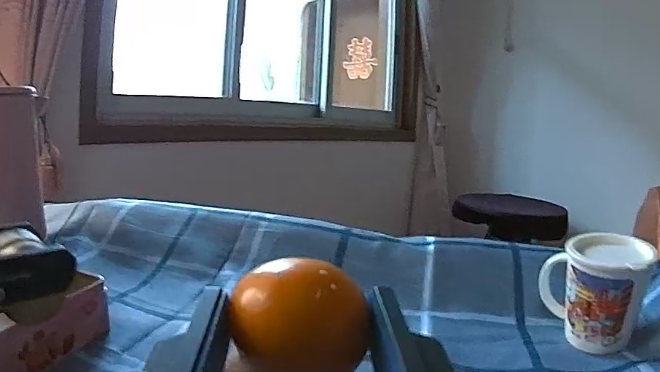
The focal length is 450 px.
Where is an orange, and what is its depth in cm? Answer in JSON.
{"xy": [301, 323], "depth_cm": 10.0}
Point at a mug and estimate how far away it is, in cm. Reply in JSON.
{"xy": [608, 267], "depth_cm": 31.0}
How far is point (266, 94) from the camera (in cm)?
191.7
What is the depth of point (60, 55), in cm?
107.8
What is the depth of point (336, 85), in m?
2.23
